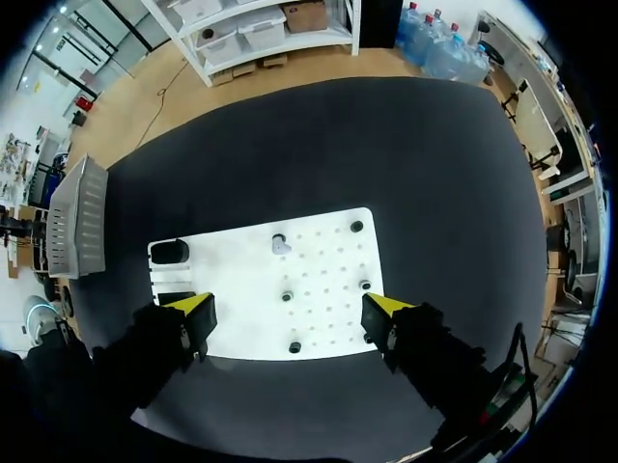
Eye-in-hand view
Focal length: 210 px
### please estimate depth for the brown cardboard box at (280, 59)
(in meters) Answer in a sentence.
I'd estimate 1.097 meters.

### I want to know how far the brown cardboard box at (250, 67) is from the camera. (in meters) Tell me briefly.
Maybe 1.136 meters.

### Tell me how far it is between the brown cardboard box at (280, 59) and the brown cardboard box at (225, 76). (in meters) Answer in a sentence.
It's about 0.435 meters.

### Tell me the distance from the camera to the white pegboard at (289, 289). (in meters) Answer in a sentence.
I'd estimate 0.205 meters.

